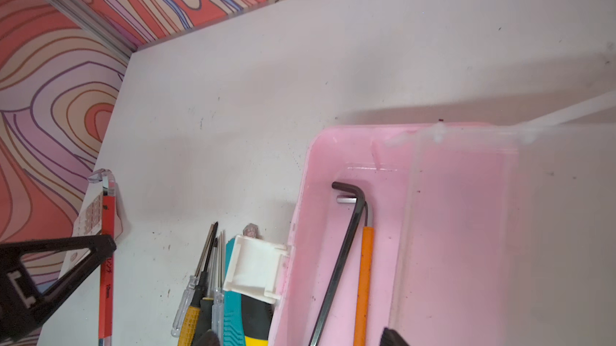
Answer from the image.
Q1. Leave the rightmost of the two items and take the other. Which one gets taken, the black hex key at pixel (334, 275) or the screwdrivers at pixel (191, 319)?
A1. the screwdrivers

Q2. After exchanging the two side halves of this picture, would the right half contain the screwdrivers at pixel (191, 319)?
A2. yes

